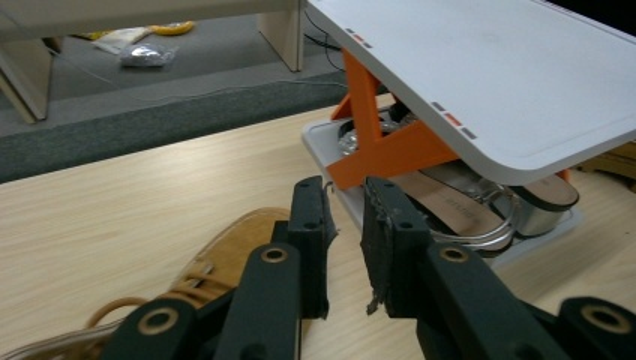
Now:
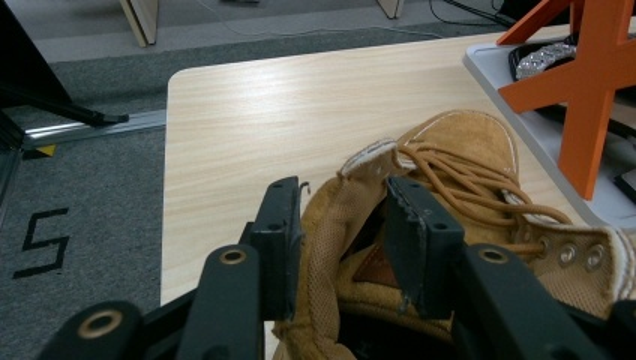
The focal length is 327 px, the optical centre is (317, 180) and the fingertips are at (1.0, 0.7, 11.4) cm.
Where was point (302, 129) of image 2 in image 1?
[124, 240]
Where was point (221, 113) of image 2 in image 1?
[36, 233]
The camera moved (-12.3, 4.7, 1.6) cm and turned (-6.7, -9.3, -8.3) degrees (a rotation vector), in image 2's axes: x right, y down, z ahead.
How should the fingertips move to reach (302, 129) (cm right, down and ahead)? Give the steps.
Match in image 1: (124, 240)
Lens distortion: small
With the camera's turn undone = (124, 240) rotated by (6.7, 9.3, 8.3) degrees = (188, 176)
Parallax in x = 188 - 302 = -114 px
Pixels from centre = 188 - 317 = -129 px
Depth = (focal length * move right - pixels from centre * move ahead) / parallax = (327 * (-12.3) - (-129) * 1.6) / (-114) = (-4022.1 - (-206.4)) / (-114) = -3815.7 / (-114) = 33.5 cm
Right of the camera = (x - centre x) * depth / focal length = (302 - 317) * 33.5 / 327 = -1.5 cm
Down from the camera = (y - centre y) * depth / focal length = (129 - 180) * 33.5 / 327 = -5.2 cm
Offset = (right, down, depth) - fingertips = (-1.5, -5.2, 33.5) - (1.0, 0.7, 11.4) = (-2.5, -5.9, 22.1) cm
Is that point where the fingertips would close? no
